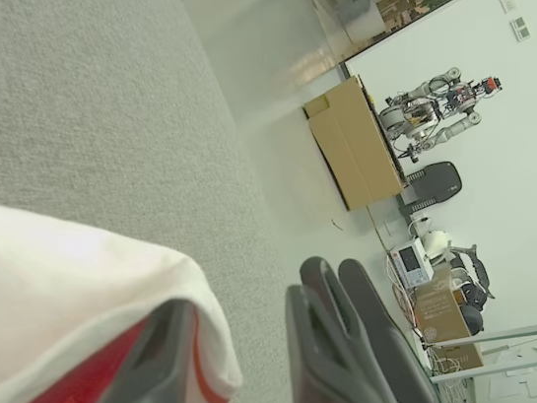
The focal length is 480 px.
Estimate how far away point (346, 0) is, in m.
3.854
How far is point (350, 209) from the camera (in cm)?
241.9
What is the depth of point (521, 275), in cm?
323.0
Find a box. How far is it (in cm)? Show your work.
Pixel: (353, 144)
Edges: (330, 91), (378, 200)
Span in pixels = √((378 - 330)² + (200 - 91)²) = 119 px
True span ≈ 57.0 cm
Depth = focal length × true span / span in pixels = 480 × 57.0 / 119 = 229.9 cm
